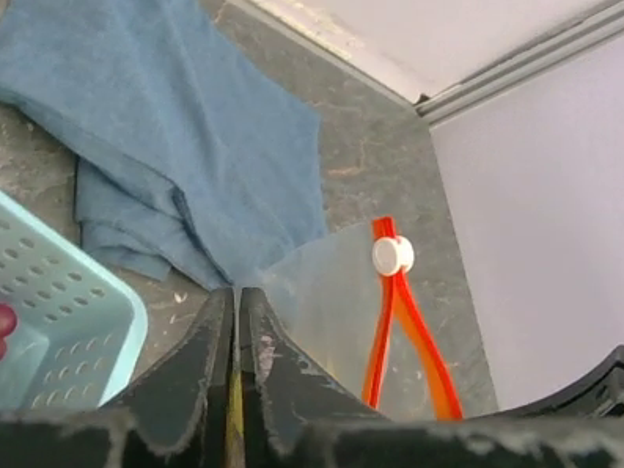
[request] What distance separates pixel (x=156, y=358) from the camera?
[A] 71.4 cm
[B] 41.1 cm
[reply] [B] 41.1 cm
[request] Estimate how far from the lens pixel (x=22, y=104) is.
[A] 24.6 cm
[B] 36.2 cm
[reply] [B] 36.2 cm
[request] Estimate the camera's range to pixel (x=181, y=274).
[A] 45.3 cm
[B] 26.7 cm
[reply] [A] 45.3 cm
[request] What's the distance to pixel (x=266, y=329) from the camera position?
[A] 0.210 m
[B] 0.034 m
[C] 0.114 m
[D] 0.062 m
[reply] [C] 0.114 m
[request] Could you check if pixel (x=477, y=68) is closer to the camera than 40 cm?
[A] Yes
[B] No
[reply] [B] No
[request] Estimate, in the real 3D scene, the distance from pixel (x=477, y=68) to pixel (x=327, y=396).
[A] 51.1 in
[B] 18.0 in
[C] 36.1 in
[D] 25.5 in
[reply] [C] 36.1 in
